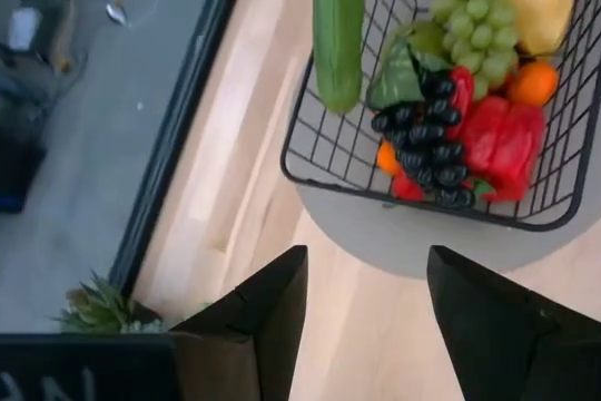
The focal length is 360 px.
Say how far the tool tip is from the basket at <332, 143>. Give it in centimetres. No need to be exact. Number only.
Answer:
35
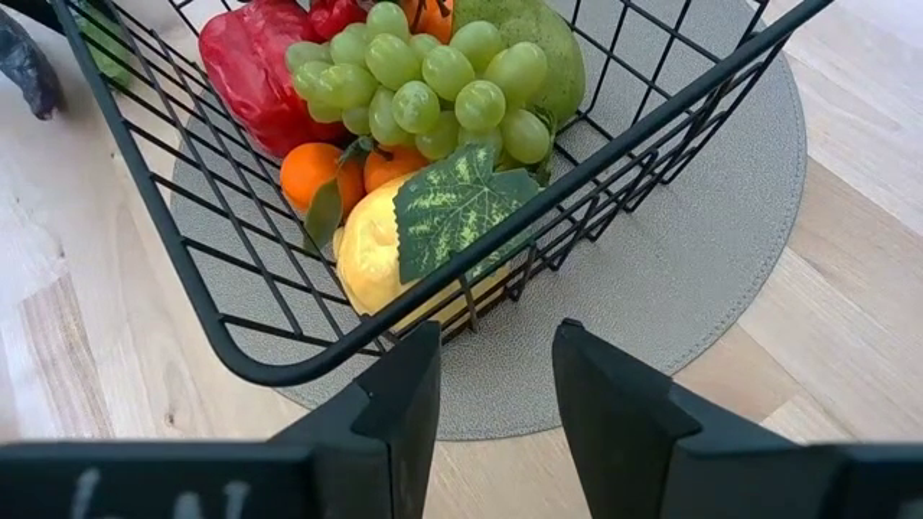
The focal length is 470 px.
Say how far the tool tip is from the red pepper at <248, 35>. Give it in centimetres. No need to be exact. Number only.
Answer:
22
